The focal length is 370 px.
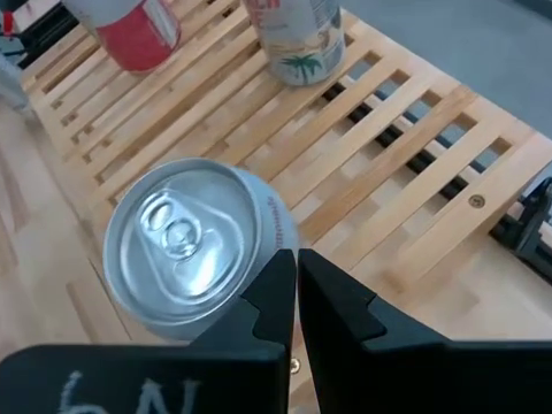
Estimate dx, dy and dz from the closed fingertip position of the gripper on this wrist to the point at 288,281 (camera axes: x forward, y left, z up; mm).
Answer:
(-27, 5, 1)

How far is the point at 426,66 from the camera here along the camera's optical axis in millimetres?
254

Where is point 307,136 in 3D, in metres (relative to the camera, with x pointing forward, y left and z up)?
(0.258, -0.021, 0.049)

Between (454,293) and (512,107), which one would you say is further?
(512,107)

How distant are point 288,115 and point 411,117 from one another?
8.3 cm

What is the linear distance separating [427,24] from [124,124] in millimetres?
1511

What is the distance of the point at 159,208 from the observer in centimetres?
12.3

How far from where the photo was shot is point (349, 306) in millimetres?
70

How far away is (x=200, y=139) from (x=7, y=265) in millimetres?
403

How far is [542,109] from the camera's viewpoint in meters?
1.24

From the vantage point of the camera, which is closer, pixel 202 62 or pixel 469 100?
pixel 469 100

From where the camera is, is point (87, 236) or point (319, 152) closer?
point (319, 152)

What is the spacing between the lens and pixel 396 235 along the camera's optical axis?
8.74 inches

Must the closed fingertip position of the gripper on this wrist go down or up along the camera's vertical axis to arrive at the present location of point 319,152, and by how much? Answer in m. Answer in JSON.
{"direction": "up", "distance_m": 0.055}

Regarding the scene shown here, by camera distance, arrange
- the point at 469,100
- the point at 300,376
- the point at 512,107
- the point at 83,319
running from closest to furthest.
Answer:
the point at 300,376 → the point at 469,100 → the point at 83,319 → the point at 512,107

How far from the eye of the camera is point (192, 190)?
12.3 cm

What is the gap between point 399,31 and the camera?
1.49 meters

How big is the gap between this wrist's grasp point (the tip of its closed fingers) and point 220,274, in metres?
0.02

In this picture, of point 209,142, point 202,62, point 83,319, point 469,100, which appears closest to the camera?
point 469,100

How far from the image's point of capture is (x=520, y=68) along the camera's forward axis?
1.31 meters

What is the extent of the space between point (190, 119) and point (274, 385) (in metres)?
0.28

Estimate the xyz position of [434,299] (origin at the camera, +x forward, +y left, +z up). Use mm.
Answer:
(355, -148, -87)

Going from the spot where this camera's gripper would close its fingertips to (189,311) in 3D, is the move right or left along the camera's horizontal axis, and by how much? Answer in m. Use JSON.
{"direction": "left", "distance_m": 0.033}

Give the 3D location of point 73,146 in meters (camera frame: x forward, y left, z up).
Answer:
(0.314, 0.174, 0.052)

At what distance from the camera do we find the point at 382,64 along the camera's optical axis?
0.863ft

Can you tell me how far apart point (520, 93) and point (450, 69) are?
24.5 cm

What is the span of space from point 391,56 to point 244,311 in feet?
0.81
